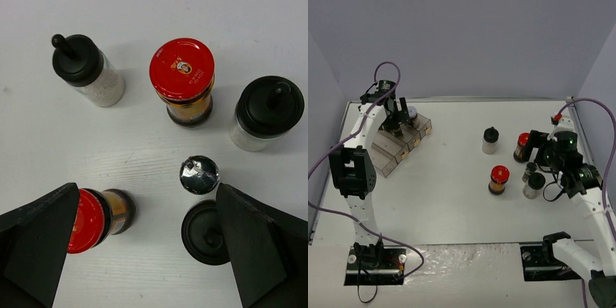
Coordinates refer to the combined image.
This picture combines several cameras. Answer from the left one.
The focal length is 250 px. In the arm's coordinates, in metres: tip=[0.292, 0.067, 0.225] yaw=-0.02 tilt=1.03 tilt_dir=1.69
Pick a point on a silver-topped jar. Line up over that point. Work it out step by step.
Silver-topped jar: at (199, 174)
Spot straight below the gripper: (184, 190)
Error right in the picture ≈ 0.027 m
Error up in the picture ≈ 0.016 m
Picture right, in the arm's axes = (cos(yaw), sin(yaw)) = (cos(-0.02), sin(-0.02)) = (1.000, -0.020)
Picture up, in the arm's axes = (-sin(yaw), cos(yaw)) = (0.020, 1.000)
Move = error right · picture right + error up · picture up = 0.027 · (1.000, -0.020) + 0.016 · (0.020, 1.000) = (0.027, 0.015) m
Goal = tip + move = (0.292, 0.067) + (0.027, 0.015) = (0.319, 0.082) m
Distance to move = √(0.027² + 0.015²) = 0.031 m
Lined up to begin with (within 0.02 m)? 0.031 ≥ 0.02, so no
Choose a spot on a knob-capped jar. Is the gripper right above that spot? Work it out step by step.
Knob-capped jar: at (81, 64)
Spot straight below the gripper: (184, 190)
Error right in the picture ≈ -0.108 m
Error up in the picture ≈ 0.153 m
Picture right, in the arm's axes = (cos(yaw), sin(yaw)) = (cos(-0.02), sin(-0.02)) = (1.000, -0.020)
Picture up, in the arm's axes = (-sin(yaw), cos(yaw)) = (0.020, 1.000)
Move = error right · picture right + error up · picture up = -0.108 · (1.000, -0.020) + 0.153 · (0.020, 1.000) = (-0.105, 0.155) m
Goal = tip + move = (0.292, 0.067) + (-0.105, 0.155) = (0.187, 0.222) m
Distance to move = √((-0.105)² + 0.155²) = 0.187 m
Lined up (within 0.02 m)? 0.187 ≥ 0.02, so no
